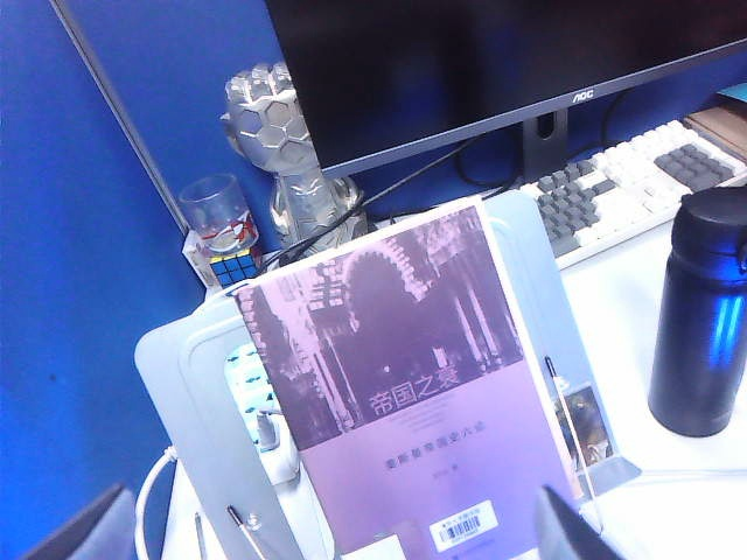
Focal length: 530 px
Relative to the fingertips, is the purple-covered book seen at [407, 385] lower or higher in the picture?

higher

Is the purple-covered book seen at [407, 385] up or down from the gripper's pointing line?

down

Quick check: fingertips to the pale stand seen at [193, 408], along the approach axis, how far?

7.2 inches

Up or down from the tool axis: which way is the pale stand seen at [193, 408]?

down

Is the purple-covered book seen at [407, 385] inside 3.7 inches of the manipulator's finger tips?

no

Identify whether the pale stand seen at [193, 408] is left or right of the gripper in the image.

left

